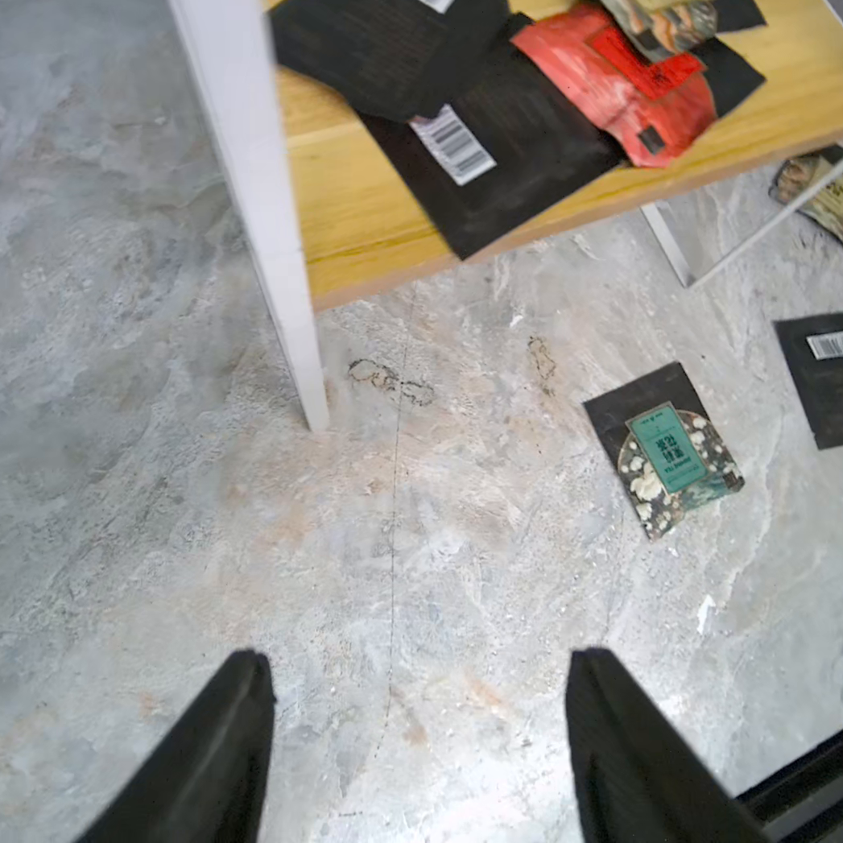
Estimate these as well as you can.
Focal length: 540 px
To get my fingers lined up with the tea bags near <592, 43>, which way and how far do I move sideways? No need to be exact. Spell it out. Right seven centimetres
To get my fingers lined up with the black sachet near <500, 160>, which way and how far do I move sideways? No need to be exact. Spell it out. Right three centimetres
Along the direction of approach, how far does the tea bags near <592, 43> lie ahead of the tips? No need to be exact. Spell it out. Eighteen centimetres
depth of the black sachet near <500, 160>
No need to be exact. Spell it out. Twenty centimetres
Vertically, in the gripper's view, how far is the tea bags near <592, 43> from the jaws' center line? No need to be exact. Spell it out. Up ten centimetres
